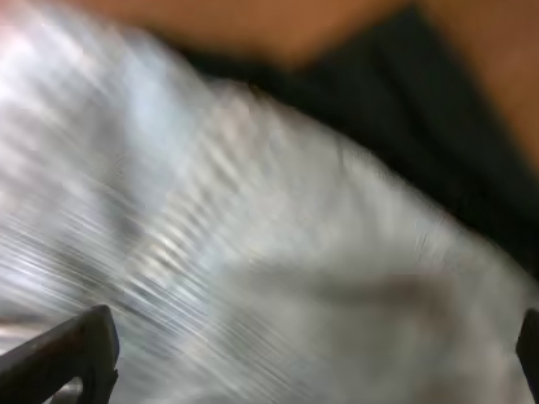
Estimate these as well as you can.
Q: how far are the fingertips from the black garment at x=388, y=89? approximately 0.140 m
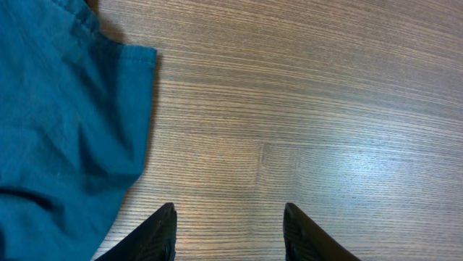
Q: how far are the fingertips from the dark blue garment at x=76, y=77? approximately 0.130 m
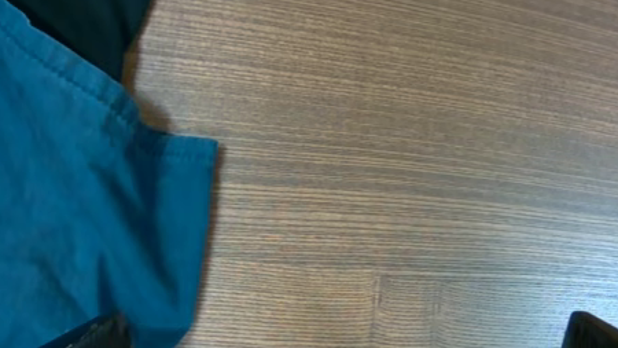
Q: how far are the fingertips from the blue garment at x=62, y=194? approximately 0.181 m
